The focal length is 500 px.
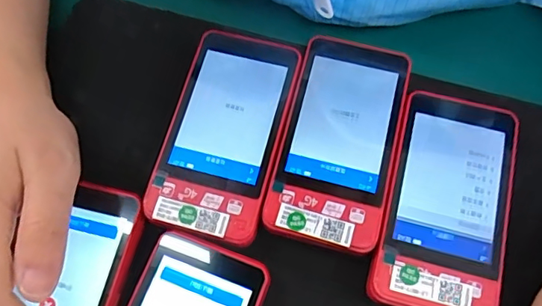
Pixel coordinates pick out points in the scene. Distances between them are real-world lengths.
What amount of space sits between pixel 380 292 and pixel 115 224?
0.16 meters

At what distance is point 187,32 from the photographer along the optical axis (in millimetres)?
311

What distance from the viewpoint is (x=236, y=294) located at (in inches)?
9.82

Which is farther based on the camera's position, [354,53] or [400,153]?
[354,53]

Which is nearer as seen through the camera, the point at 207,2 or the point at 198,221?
the point at 198,221

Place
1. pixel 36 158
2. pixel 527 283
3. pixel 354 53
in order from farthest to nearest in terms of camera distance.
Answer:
pixel 354 53, pixel 527 283, pixel 36 158

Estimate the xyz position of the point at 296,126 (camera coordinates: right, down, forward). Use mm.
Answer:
(14, -15, 275)

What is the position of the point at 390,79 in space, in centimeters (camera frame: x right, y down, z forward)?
(6.8, -4.2, 28.5)

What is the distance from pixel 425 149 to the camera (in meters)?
0.27

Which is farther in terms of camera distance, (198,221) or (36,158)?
(198,221)

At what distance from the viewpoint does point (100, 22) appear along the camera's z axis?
32.3 centimetres

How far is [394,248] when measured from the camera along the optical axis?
25.2cm

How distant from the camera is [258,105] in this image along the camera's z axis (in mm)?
281

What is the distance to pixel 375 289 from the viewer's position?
0.811 ft

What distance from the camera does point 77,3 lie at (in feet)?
1.08

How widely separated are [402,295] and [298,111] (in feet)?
0.36

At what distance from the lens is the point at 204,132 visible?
276mm

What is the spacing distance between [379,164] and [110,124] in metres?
0.16

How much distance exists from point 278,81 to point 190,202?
0.09 metres

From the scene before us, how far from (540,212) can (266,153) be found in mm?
153

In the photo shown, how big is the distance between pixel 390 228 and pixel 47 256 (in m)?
0.16

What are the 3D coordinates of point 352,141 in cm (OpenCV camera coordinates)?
(4.5, -0.6, 27.4)

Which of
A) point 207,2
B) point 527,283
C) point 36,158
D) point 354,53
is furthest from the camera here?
point 207,2
